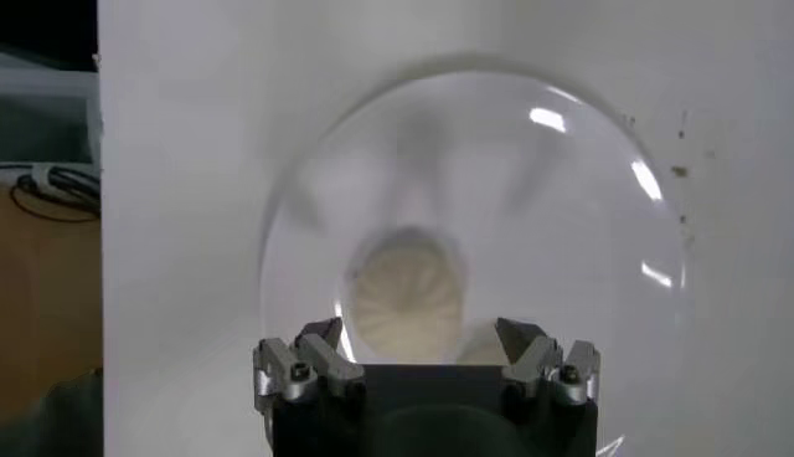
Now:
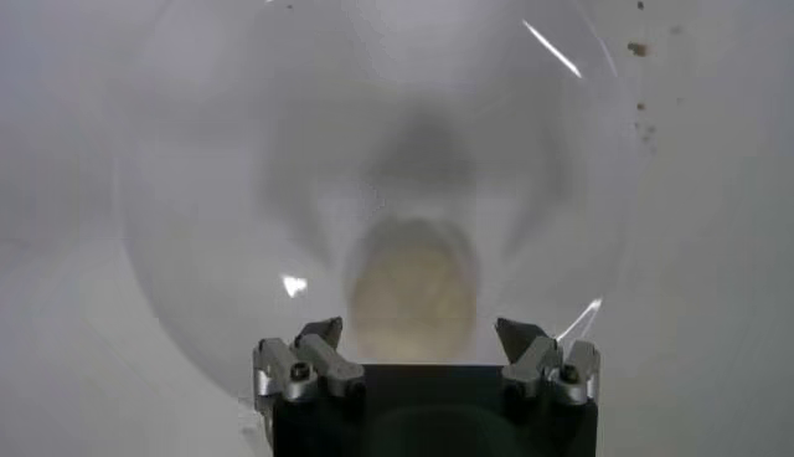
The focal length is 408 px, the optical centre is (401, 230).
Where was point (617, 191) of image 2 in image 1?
[664, 292]
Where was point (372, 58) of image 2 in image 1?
[463, 188]
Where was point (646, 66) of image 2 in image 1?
[687, 184]
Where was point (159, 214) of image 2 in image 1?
[284, 321]
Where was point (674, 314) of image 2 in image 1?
[715, 395]
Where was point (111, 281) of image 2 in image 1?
[240, 378]
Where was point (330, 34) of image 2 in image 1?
[428, 168]
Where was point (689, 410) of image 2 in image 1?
out of view
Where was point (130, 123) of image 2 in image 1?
[261, 245]
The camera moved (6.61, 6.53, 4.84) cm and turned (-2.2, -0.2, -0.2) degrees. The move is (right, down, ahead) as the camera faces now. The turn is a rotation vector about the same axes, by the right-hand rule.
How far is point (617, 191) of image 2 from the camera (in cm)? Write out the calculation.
In image 1: (664, 292)
Lens distortion: small
With the camera's turn undone = (664, 292) rotated by (2.2, 0.2, 0.2) degrees = (664, 277)
Shift in y = 277 - 191 = 86 px
Pixels from centre = 277 - 230 = 47 px
Depth = (focal length * move down - pixels from centre * move ahead) / shift = (408 * 6.53 - 47 * 4.84) / 86 = (2664.24 - 227.48) / 86 = 2436.76 / 86 = 28.3 cm
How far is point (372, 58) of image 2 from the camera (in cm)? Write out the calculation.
In image 1: (463, 188)
Lens distortion: small
With the camera's turn undone = (463, 188) rotated by (2.2, 0.2, 0.2) degrees = (465, 172)
Shift in y = 172 - 58 = 114 px
Pixels from centre = 172 - 230 = -58 px
Depth = (focal length * move down - pixels from centre * move ahead) / shift = (408 * 6.53 - (-58) * 4.84) / 114 = (2664.24 - (-280.72)) / 114 = 2944.96 / 114 = 25.8 cm
